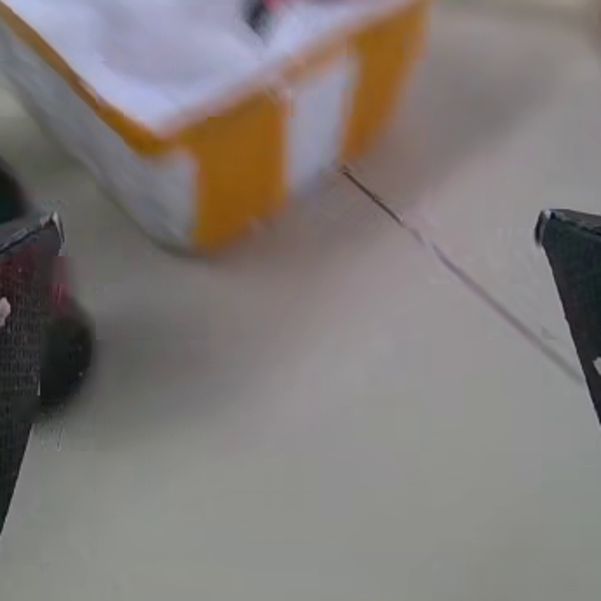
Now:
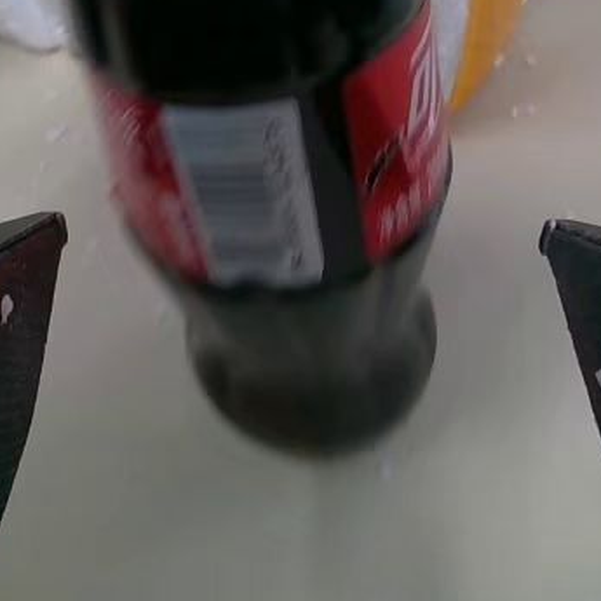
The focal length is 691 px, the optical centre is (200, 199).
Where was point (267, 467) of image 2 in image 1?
hidden
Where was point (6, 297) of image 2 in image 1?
on the gripper
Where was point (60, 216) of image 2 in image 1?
on the gripper
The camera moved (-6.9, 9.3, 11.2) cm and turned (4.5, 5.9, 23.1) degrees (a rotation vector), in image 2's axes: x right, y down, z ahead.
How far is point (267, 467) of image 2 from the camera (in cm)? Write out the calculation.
In image 1: hidden, so can't triangulate
Depth by eye ≈ 15.5 cm
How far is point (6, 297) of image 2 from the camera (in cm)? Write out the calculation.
In image 1: it moves with the camera, so can't triangulate
Depth by eye ≈ 7.9 cm
